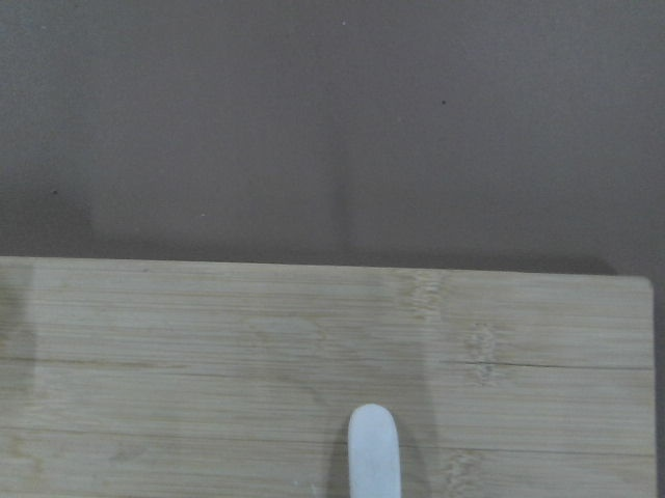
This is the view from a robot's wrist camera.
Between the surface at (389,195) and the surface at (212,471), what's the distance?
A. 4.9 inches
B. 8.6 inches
A.
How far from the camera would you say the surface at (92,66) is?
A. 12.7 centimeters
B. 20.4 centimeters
B.
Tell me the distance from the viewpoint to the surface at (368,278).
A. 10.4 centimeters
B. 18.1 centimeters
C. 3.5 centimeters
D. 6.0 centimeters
B.
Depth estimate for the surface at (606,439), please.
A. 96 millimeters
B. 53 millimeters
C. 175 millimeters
C.
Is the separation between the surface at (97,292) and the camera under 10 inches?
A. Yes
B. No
A.
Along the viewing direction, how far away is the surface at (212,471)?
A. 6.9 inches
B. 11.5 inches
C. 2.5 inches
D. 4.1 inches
A.
